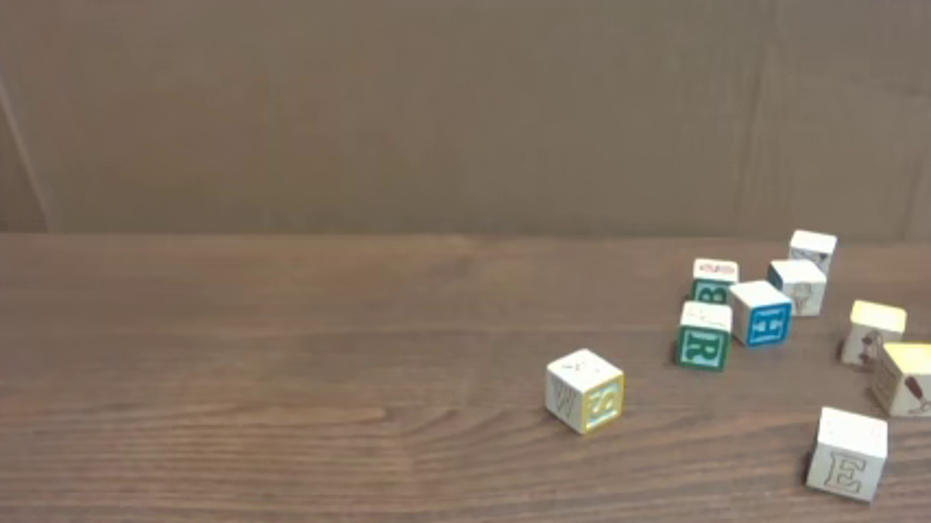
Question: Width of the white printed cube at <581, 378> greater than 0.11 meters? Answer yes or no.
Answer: No.

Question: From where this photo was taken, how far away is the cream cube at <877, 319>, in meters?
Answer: Around 0.43 meters.

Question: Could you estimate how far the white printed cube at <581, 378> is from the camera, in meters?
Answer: Around 0.38 meters.

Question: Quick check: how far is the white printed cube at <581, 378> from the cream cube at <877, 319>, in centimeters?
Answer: Around 20 centimeters.

